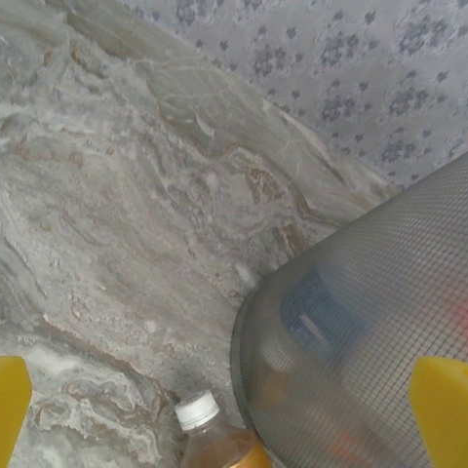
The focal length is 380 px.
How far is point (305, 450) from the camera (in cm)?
27.1
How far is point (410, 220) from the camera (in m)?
0.222
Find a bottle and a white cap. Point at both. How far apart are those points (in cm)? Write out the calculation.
Bottle: at (218, 444), depth ≈ 27.1 cm
White cap: at (199, 409), depth ≈ 27.5 cm
Offset in the image plane ≈ 2.7 cm
Depth offset = 27.5 − 27.1 = 0.4 cm
Total distance = √(offset in the image plane² + depth offset²) = √(2.7² + 0.4²) = 2.7 cm
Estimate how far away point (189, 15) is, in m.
0.466
